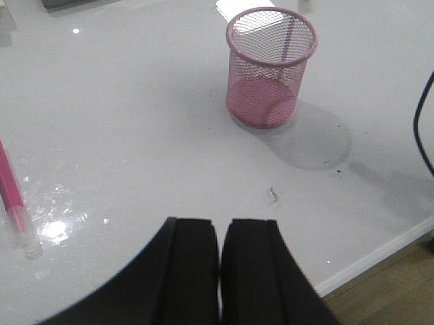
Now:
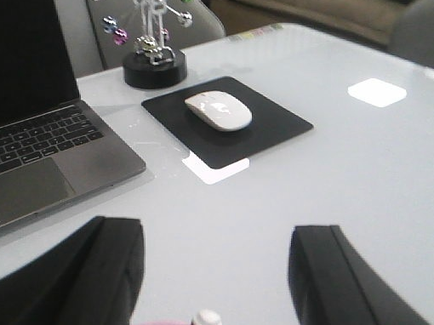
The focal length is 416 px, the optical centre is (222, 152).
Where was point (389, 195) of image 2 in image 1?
out of view
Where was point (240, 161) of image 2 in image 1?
out of view
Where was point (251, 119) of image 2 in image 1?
out of view
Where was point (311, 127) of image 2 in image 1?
out of view
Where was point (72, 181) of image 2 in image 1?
out of view
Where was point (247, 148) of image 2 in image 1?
out of view
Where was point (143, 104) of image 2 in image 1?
out of view
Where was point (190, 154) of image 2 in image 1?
out of view
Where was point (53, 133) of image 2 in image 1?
out of view
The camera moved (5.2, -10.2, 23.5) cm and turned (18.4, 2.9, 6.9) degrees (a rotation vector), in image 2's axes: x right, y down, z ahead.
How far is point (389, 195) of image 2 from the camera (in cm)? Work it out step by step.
Match in image 1: out of view, so can't triangulate
Depth ≈ 45.0 cm
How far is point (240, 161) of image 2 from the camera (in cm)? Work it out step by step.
Match in image 1: out of view, so can't triangulate
Depth ≈ 50.5 cm
